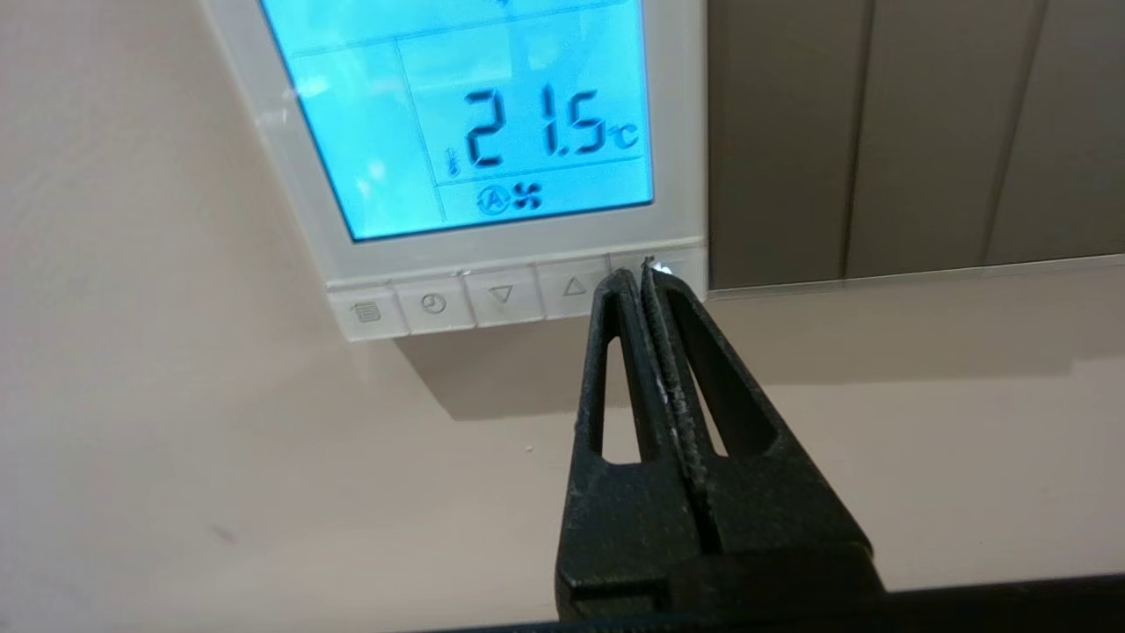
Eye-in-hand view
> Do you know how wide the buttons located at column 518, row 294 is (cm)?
1.6 cm
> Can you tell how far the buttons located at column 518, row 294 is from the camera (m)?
0.131 m
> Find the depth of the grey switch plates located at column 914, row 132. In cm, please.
11.1 cm
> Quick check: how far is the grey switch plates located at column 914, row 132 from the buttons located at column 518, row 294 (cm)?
8.9 cm
